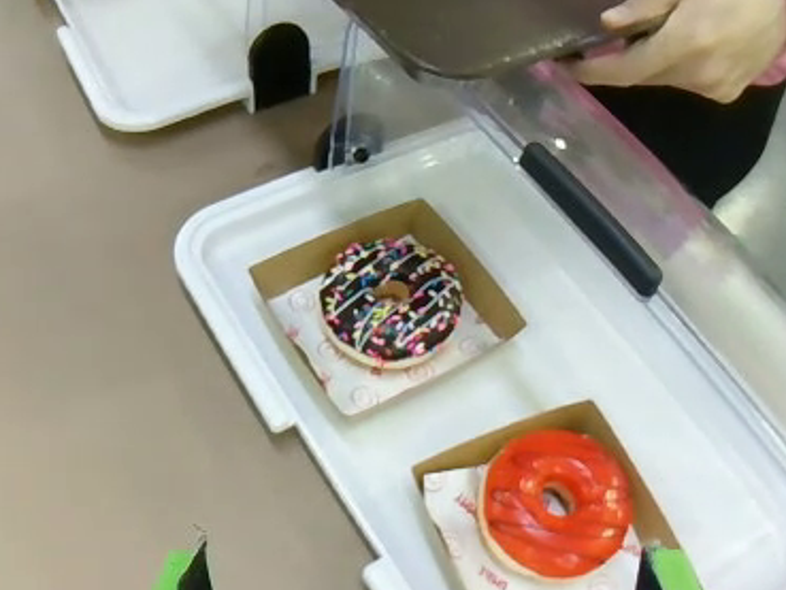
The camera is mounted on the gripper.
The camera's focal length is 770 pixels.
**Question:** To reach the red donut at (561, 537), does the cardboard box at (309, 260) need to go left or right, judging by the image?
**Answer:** Right

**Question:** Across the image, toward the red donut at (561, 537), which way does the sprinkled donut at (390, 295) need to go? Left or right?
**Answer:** Right

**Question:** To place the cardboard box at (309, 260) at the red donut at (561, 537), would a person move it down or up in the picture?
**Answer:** Down

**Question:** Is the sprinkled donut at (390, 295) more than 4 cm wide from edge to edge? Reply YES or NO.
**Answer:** YES

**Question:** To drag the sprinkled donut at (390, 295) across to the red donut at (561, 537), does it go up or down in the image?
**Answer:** Down

